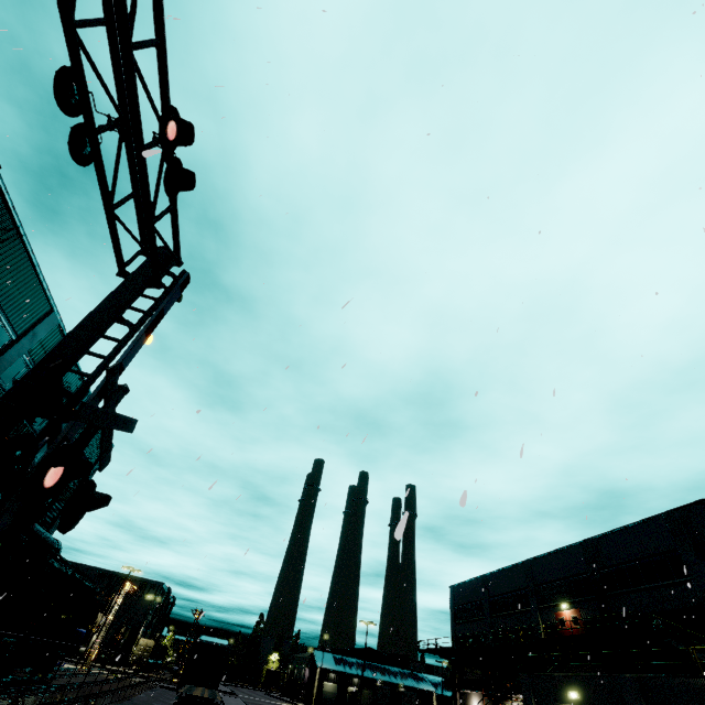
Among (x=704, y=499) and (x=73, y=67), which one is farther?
(x=704, y=499)

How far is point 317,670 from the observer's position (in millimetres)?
66000

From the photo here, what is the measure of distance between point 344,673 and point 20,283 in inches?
3482

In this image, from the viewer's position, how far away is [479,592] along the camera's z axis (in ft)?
139

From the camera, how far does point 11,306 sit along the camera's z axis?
17.1m

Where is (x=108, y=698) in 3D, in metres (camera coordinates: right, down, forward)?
(-14.35, 20.38, 20.73)

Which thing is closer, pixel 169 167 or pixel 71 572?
pixel 169 167

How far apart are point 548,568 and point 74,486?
4249cm

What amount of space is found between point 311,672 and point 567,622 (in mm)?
62380

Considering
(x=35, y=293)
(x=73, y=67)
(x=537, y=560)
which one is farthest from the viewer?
(x=537, y=560)

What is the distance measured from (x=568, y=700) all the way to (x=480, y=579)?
24298 millimetres

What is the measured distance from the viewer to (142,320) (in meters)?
7.70

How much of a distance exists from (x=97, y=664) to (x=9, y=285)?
6832 cm

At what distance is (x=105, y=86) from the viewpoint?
5730 millimetres

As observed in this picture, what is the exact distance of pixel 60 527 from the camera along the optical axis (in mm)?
4863

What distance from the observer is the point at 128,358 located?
18.7 ft

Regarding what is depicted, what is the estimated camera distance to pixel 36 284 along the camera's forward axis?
18172mm

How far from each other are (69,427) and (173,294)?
2827 millimetres

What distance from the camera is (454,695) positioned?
40.8 m

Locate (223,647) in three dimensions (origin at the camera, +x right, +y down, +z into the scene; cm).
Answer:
(-981, 2232, 2670)

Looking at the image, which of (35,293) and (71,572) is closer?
(35,293)

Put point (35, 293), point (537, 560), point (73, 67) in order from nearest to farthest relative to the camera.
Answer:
point (73, 67) → point (35, 293) → point (537, 560)

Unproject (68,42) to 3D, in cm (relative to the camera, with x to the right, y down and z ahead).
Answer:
(-395, -432, 491)
